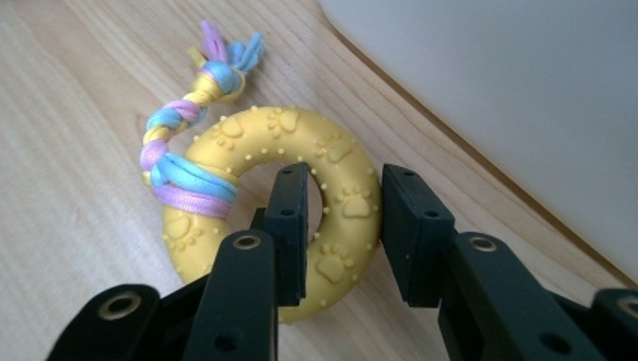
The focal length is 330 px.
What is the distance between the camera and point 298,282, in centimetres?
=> 8.0 centimetres
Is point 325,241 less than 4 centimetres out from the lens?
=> no
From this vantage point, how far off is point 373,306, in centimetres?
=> 12.3 centimetres
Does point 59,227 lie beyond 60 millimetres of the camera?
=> yes
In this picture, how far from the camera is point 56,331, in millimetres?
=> 121 millimetres
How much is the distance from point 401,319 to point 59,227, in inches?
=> 5.6 inches
